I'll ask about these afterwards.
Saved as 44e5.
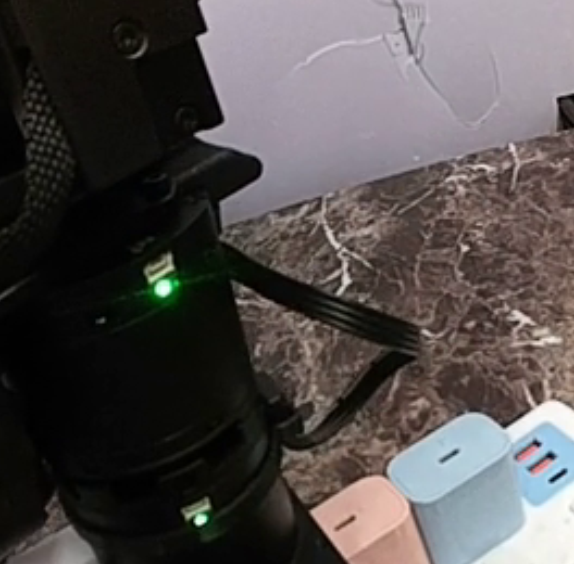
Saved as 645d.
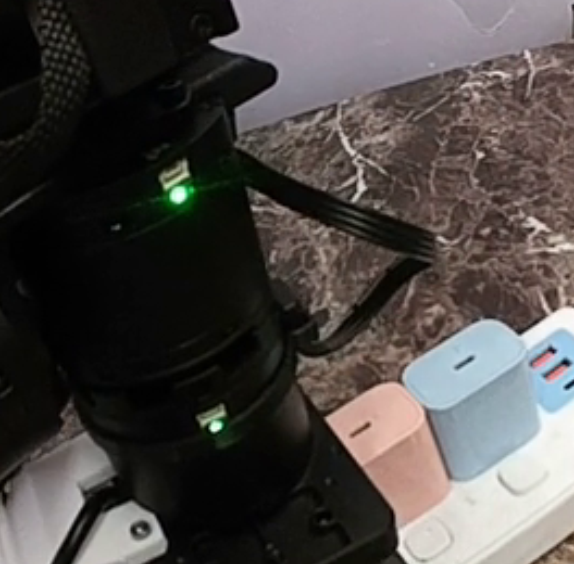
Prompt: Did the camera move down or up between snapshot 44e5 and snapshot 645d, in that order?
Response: Down.

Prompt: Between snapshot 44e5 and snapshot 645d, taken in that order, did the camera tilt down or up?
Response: Down.

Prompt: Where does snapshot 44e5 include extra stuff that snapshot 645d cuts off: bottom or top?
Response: Top.

